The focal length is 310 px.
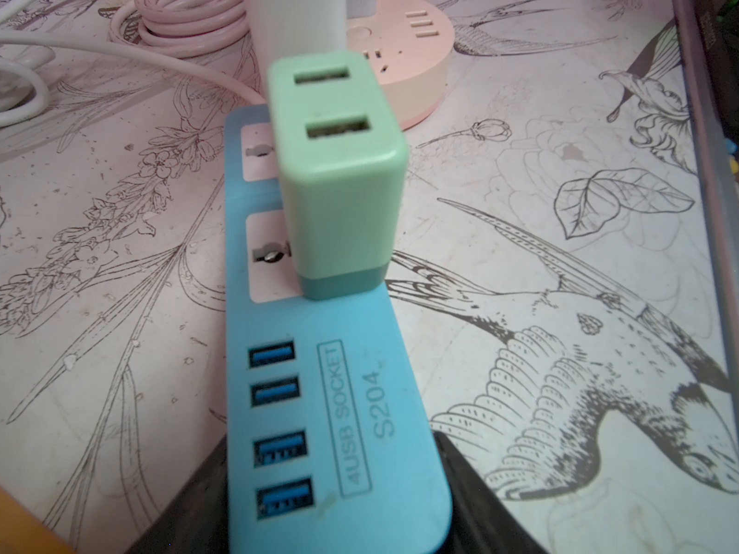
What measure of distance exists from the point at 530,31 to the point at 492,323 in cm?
23.0

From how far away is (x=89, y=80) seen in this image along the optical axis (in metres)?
0.192

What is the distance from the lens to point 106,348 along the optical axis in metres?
0.108

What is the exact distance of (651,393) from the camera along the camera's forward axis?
0.115 m

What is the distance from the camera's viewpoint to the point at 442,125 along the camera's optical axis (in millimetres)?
181

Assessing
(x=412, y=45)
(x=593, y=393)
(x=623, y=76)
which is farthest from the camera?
(x=623, y=76)

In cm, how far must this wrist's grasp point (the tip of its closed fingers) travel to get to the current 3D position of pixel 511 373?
6.4

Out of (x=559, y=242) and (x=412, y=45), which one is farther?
(x=412, y=45)

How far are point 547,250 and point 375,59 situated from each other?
0.120 meters

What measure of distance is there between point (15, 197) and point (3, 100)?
8.3 centimetres

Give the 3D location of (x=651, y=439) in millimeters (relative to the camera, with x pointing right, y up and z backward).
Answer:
(87, -48, -108)

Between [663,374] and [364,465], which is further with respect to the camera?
[663,374]

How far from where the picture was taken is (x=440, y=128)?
18.0cm

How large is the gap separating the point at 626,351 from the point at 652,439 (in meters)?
0.027

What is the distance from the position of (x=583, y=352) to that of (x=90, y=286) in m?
0.195

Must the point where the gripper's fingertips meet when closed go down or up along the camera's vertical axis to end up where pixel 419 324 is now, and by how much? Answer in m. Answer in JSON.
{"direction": "up", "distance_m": 0.032}

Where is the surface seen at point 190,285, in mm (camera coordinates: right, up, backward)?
(-75, -3, -123)

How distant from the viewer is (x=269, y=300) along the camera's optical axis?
81 mm

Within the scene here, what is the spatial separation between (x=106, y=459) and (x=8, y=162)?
175 mm

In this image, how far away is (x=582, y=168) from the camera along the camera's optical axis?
168 mm

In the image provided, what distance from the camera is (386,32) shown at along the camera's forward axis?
0.173 m

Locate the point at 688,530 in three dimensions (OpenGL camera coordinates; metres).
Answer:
(0.088, -0.066, -0.098)

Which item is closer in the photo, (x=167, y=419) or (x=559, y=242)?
(x=167, y=419)

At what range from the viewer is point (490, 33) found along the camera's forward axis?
0.772 ft

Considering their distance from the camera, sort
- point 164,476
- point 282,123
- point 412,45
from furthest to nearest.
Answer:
1. point 412,45
2. point 164,476
3. point 282,123

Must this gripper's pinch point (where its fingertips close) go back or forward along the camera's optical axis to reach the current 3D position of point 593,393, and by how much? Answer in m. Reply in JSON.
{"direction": "forward", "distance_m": 0.018}

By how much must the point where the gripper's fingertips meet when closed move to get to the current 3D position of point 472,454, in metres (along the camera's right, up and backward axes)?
(0.041, -0.003, -0.006)
